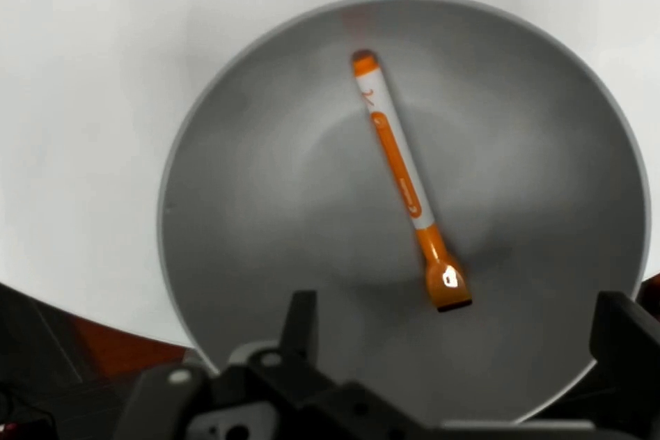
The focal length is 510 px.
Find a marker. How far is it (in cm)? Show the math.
Location: (399, 160)
Endpoints: (358, 51), (454, 307)
Size in pixels = sqrt((454 - 358)^2 + (307 - 51)^2) = 273 px
True size: about 11.2 cm
Depth = focal length * true size / size in pixels = 510 * 11.2 / 273 = 20.9 cm
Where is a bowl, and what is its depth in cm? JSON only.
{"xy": [242, 175], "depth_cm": 20.1}
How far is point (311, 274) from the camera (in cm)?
22.9
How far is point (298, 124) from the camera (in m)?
0.208
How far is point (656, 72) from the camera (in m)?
0.217
